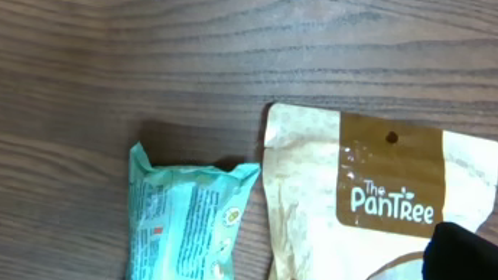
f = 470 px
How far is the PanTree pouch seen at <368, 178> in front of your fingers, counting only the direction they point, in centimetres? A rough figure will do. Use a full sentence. Counting only the direction the gripper points, the PanTree pouch seen at <368, 178> is ahead of the jaw tips by 15 centimetres.
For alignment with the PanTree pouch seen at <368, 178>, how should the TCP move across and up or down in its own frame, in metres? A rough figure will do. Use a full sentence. The in-plane displacement from the gripper axis to the PanTree pouch seen at <368, 178> amounts to 0.10 metres to the right and 0.10 metres down.
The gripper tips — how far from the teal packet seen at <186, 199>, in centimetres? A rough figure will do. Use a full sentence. The straight-line distance between the gripper tips and the teal packet seen at <186, 199> is 18 centimetres.
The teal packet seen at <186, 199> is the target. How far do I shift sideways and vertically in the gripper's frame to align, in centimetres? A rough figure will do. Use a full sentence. The alignment correction needed for the teal packet seen at <186, 199> in the tool frame is 1 centimetre to the left and 11 centimetres down.
